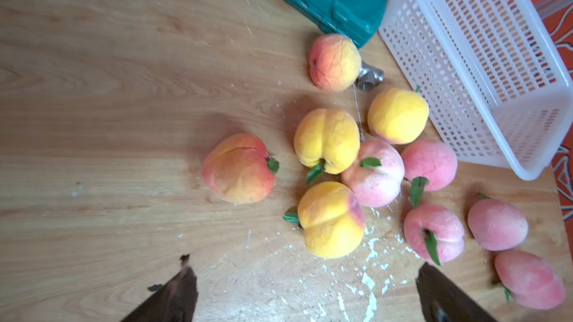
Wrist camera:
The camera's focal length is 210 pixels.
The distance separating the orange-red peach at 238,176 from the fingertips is 12.7 cm.
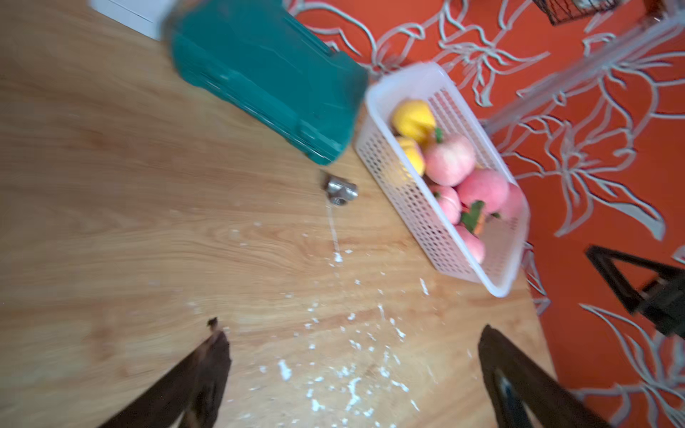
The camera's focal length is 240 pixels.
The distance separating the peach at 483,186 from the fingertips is 38.6 cm.
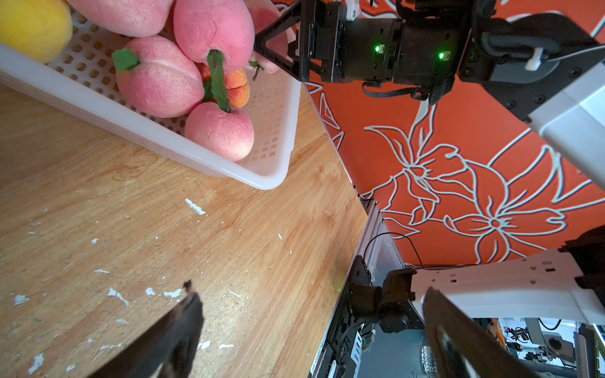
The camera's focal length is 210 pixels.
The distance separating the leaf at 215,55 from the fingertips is 22.8 cm.
